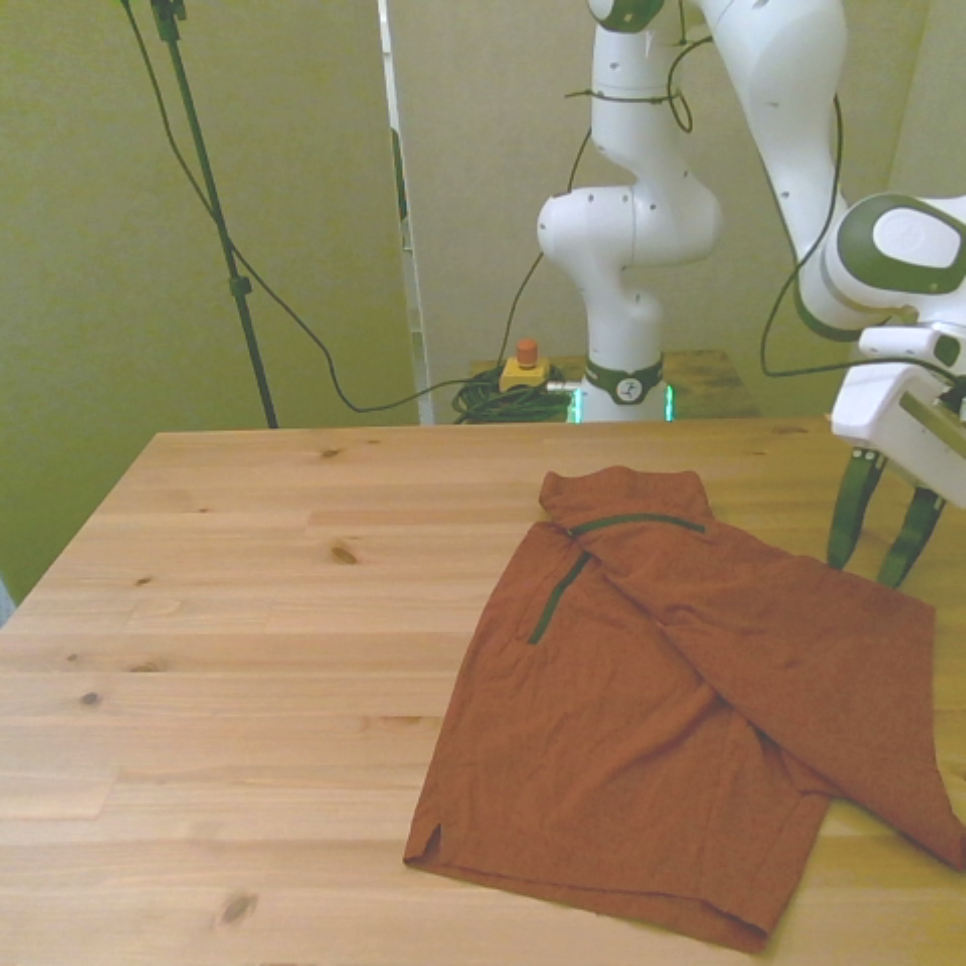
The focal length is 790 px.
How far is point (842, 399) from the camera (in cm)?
63.9
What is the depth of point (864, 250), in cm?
65.7
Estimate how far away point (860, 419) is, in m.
0.620
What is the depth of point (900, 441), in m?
0.645
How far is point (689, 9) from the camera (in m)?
0.821
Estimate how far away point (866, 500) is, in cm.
64.7
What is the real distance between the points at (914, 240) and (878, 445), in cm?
17.3
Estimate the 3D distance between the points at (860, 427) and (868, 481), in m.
0.051
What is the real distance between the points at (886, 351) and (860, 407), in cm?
6.2
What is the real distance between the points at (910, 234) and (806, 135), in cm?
18.4
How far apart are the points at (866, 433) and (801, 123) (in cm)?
33.5
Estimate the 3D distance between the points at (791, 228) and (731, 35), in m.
0.190
